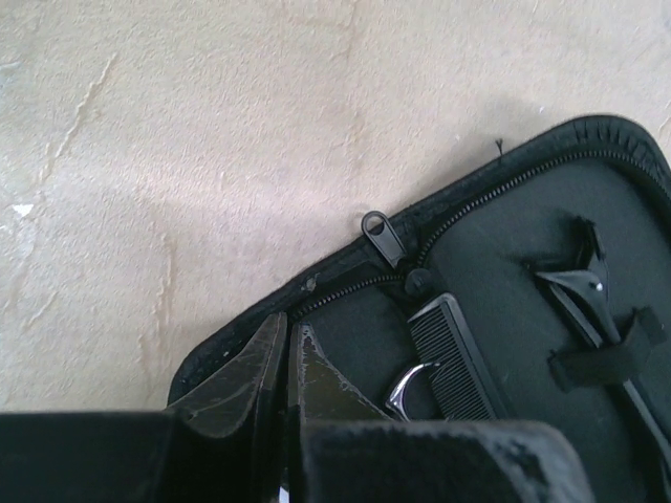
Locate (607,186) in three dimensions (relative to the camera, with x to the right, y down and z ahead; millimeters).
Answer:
(101, -24, 172)

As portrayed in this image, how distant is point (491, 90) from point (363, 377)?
0.13 meters

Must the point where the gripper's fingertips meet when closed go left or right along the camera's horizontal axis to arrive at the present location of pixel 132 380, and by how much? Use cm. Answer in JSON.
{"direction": "left", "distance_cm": 4.8}

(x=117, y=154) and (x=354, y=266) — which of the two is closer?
(x=117, y=154)

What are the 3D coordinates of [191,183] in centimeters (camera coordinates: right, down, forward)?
(-4.6, -2.2, 14.2)

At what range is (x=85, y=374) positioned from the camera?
131mm

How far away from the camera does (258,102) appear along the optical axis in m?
0.15

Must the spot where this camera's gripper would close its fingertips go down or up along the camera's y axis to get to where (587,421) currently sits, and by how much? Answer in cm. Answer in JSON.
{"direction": "down", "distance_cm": 4.4}

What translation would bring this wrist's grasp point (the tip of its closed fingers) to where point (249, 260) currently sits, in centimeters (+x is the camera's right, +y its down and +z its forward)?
(-1.4, -2.3, 0.2)

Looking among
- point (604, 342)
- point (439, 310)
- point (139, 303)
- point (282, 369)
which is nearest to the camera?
point (282, 369)

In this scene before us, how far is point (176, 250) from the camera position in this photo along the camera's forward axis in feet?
0.46

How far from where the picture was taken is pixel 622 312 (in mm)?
176

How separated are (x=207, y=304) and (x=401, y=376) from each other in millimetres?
73

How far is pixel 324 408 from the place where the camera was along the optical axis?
0.08 m

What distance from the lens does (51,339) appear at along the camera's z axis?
0.419 feet

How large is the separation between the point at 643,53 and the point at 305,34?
0.17 metres

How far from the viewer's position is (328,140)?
160 millimetres

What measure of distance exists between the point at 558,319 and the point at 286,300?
104 millimetres

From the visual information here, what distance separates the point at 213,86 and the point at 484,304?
0.12m

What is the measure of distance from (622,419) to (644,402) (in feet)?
0.04

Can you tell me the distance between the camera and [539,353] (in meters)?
0.17

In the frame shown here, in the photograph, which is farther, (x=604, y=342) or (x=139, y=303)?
(x=604, y=342)

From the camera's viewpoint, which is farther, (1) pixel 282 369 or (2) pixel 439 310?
(2) pixel 439 310

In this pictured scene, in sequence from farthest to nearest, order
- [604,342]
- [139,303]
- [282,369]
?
1. [604,342]
2. [139,303]
3. [282,369]

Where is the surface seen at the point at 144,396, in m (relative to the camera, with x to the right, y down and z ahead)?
(-0.060, 0.046, 0.137)

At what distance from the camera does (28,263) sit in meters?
0.12

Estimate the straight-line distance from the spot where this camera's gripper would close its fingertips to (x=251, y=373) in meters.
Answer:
0.05
